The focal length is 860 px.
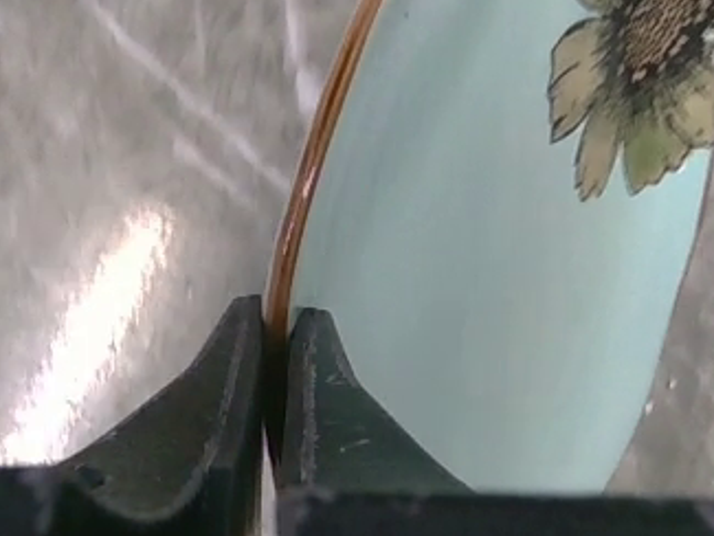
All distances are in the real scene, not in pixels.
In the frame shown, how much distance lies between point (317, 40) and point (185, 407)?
19.5cm

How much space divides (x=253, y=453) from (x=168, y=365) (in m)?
0.18

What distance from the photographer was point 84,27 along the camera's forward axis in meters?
0.26

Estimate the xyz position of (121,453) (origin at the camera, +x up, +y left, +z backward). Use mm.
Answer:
(-18, 23, -84)

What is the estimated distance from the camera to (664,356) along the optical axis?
0.952ft

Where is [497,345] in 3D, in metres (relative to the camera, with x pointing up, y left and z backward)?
(-0.019, -0.034, -0.213)

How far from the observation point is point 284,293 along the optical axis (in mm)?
140

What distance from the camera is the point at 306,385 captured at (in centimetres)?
10.6

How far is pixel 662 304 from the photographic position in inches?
10.41

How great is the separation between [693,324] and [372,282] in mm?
163

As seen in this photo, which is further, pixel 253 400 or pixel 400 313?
pixel 400 313

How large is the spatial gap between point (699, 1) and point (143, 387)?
7.76 inches

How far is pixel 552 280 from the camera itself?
0.23 metres

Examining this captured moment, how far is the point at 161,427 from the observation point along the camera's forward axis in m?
0.09

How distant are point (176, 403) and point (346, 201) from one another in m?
0.06

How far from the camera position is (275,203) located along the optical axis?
0.27 m

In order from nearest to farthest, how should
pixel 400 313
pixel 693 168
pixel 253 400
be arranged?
1. pixel 253 400
2. pixel 400 313
3. pixel 693 168

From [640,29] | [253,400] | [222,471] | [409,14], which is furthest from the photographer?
[640,29]

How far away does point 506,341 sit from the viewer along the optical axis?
0.709 feet

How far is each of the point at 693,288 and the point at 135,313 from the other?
18.2 centimetres

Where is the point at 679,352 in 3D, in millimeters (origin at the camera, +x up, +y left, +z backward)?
(-28, -107, -291)

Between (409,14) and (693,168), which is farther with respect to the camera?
(693,168)

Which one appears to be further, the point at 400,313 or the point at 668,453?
the point at 668,453
